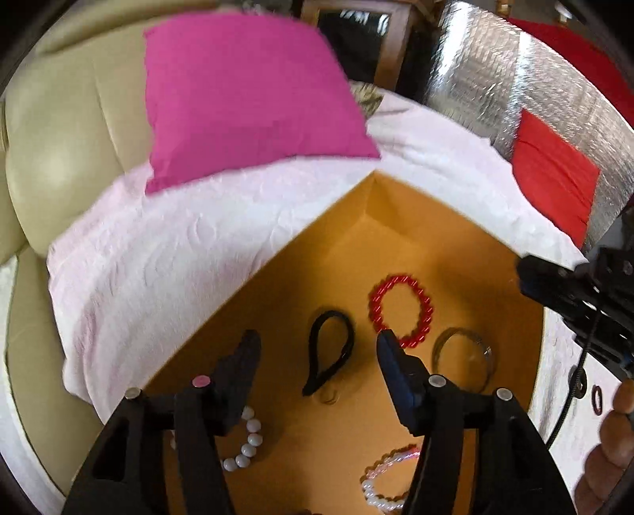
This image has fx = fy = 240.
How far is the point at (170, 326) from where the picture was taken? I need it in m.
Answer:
0.176 m
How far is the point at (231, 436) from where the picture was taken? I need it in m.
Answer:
0.128 m
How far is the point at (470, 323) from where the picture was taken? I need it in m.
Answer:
0.191 m
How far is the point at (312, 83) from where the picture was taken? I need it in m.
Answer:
0.306 m
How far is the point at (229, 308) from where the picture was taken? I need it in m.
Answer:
0.131 m
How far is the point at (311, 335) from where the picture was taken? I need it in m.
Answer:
0.173 m
